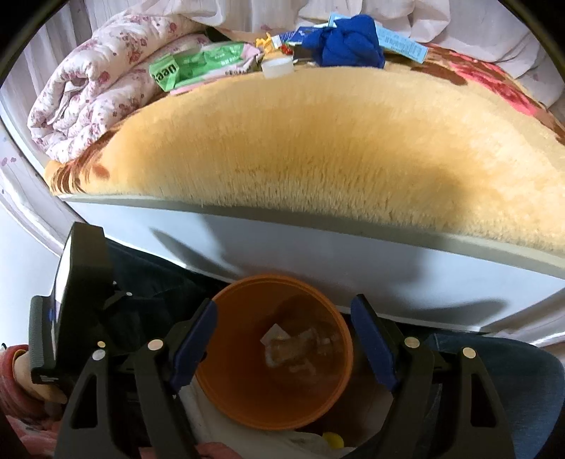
Input: Which is nearest the camera out of pixel (x=205, y=392) and pixel (x=332, y=66)?
Output: pixel (x=332, y=66)
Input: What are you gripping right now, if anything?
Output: Nothing
Input: Camera-to-orange bin at (x=275, y=357) range? Roughly is fine.
Output: roughly 16 inches
Input: quick q: pixel (x=175, y=122) under 11 inches from the cam? Reply YES or NO.
Output: YES
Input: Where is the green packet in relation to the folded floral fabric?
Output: The green packet is next to the floral fabric, on its right.
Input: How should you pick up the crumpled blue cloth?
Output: Pinch a fold and lift gently
Input: Between pixel (x=248, y=244) and pixel (x=257, y=376), which is at greater depth?
Output: pixel (x=257, y=376)
